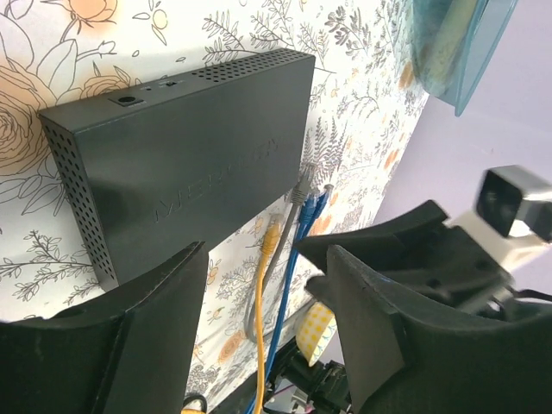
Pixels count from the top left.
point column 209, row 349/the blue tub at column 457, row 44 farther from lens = the blue tub at column 457, row 44
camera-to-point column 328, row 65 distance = 29 cm
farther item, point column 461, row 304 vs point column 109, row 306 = point column 461, row 304
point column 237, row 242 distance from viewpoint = 29 cm
